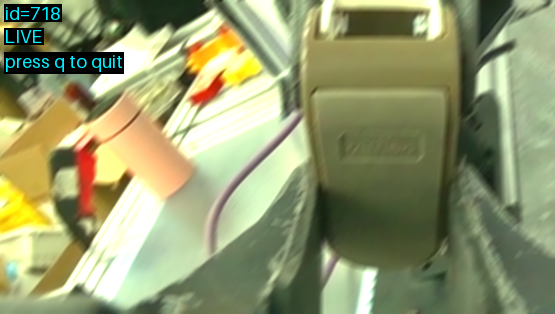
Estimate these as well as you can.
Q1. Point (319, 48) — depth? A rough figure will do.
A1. 11 cm

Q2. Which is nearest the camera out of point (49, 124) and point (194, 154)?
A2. point (194, 154)

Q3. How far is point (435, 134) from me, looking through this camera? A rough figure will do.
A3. 11 cm

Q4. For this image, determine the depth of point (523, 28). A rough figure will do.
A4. 63 cm

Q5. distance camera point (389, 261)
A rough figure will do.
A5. 14 cm

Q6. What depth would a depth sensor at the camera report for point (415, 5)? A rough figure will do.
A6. 11 cm

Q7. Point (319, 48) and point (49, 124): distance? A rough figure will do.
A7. 314 cm

